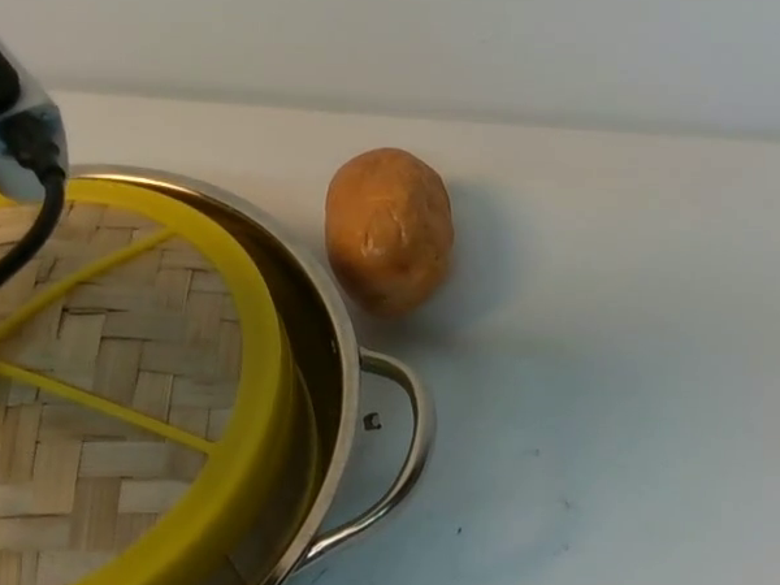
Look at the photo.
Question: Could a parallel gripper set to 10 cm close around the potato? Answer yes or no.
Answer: Yes.

